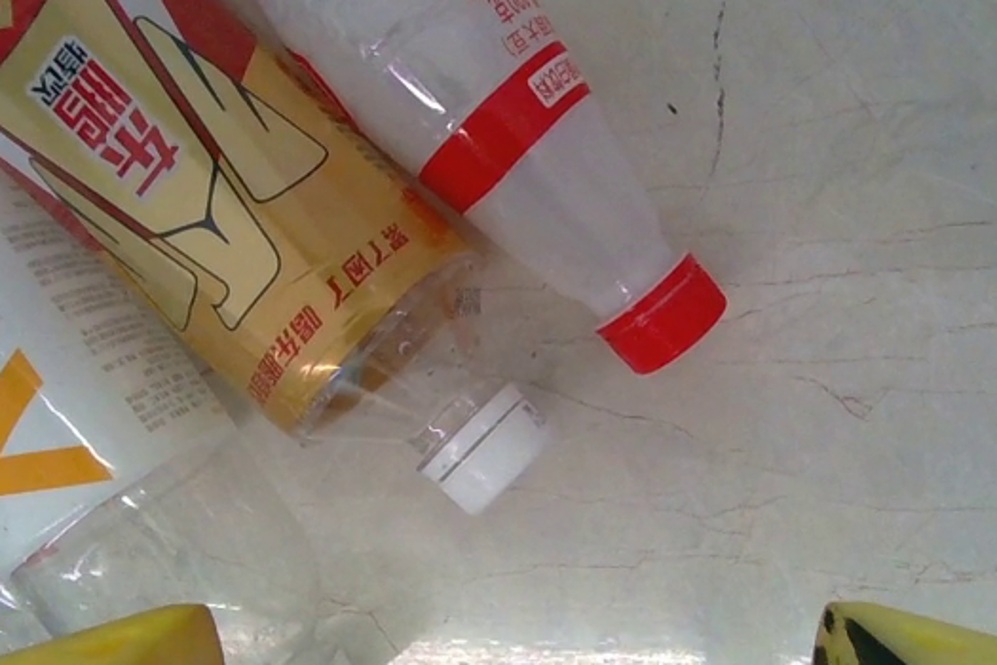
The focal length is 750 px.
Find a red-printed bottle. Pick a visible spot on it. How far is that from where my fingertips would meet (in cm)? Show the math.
Where the fingertips would meet: pixel (515, 643), depth: about 9.3 cm
Red-printed bottle: pixel (395, 2), depth: about 16.0 cm
Forward = object depth - fingertip depth = 16.0 - 9.3 = 6.7 cm
Right of the fingertips: about -2.5 cm
Down from the fingertips: about -11.2 cm
Distance = sqrt(forward^2 + right^2 + down^2) = sqrt(6.7^2 + (-2.5)^2 + (-11.2)^2) = 13.3 cm
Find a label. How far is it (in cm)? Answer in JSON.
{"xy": [50, 392], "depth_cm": 17.2}
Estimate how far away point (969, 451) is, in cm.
19.3
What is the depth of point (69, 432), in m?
0.172
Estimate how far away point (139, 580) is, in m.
0.182
